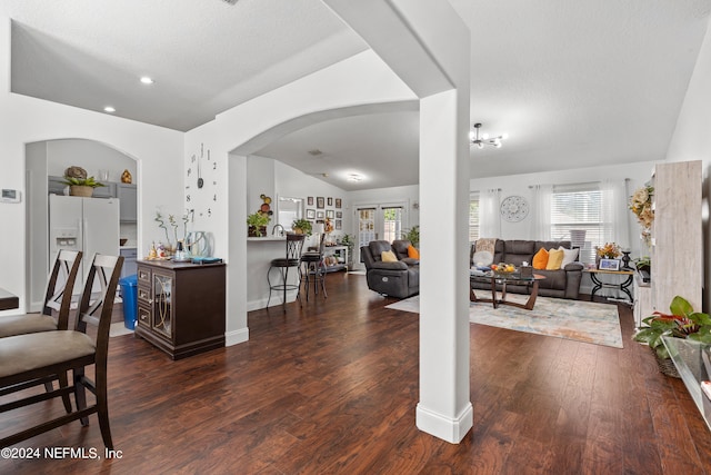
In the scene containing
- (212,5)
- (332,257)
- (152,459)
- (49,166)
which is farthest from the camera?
(332,257)

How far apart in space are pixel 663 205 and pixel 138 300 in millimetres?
5092

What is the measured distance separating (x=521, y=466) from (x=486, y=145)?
15.8ft

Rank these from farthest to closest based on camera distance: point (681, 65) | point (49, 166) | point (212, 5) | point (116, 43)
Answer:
point (49, 166) → point (681, 65) → point (116, 43) → point (212, 5)

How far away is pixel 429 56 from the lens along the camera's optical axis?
1.59 m

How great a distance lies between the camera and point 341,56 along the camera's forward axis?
102 inches

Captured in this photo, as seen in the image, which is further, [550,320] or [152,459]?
[550,320]

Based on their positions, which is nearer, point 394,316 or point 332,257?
point 394,316

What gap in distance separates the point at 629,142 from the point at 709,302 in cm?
330

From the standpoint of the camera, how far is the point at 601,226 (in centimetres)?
607

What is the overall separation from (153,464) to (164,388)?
89 centimetres

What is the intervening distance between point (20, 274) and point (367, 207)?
7.69m

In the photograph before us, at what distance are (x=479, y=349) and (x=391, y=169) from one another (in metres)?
5.10

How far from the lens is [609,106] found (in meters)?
3.91

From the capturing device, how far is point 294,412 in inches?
83.8

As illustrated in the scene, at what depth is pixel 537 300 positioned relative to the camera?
5430 millimetres

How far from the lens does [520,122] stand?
15.0 feet

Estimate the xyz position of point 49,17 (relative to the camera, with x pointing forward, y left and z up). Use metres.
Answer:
(2.24, 2.08, 1.49)

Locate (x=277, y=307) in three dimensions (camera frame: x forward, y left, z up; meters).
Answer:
(4.98, 1.18, -1.06)

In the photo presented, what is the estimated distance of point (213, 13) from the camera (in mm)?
2193

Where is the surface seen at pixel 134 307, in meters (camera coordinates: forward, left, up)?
(3.76, 2.51, -0.80)

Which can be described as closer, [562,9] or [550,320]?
[562,9]

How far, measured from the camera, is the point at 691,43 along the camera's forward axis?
8.87ft
